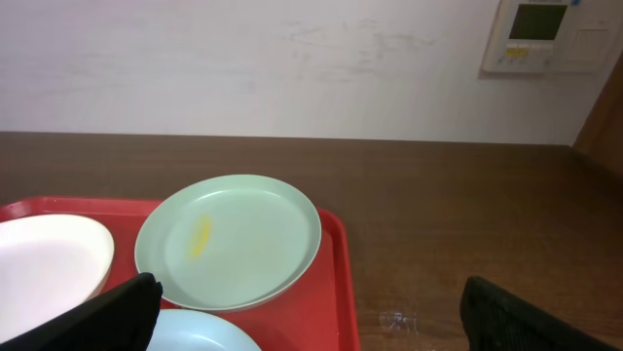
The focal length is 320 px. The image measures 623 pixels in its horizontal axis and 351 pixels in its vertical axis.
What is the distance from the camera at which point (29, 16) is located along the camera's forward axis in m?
0.51

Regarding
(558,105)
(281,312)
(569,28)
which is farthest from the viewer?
(558,105)

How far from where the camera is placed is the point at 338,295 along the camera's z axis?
29.1cm

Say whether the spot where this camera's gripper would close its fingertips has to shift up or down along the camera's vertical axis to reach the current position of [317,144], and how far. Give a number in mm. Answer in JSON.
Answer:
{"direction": "up", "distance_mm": 90}

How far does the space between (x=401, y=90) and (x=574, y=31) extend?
295 mm

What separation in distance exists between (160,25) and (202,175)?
0.27 meters

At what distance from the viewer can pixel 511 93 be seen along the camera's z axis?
58.8 centimetres

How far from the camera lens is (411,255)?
0.35 metres

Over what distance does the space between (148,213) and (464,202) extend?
0.42 m

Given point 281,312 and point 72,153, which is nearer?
point 281,312

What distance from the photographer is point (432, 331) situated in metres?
0.27

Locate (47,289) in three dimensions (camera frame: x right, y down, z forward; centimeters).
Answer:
(-24.0, 10.5, 28.7)

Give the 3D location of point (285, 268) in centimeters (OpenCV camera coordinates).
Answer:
(-2.3, 9.4, 31.4)

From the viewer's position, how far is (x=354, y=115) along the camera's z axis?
60.8cm

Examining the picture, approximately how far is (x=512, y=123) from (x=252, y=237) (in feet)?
1.85

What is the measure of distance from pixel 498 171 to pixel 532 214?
0.411 ft

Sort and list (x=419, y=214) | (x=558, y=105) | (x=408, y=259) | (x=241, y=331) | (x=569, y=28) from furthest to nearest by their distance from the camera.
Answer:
(x=558, y=105) > (x=569, y=28) > (x=419, y=214) > (x=408, y=259) > (x=241, y=331)

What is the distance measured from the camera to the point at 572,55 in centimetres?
54.8

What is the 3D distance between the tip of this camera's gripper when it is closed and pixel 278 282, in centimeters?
21.8

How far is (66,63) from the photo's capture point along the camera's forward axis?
55.0 centimetres

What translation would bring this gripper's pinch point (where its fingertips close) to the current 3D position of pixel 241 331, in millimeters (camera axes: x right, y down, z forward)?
(-49, 81, 136)

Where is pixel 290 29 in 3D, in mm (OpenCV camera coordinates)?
(-30, -242, 528)

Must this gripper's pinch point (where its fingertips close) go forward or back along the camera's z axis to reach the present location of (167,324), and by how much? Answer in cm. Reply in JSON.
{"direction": "forward", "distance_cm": 15.0}

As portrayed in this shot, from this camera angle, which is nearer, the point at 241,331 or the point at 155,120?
the point at 241,331

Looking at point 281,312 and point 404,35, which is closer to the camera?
point 281,312

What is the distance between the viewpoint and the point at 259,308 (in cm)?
27.9

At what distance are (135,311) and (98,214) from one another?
0.37 meters
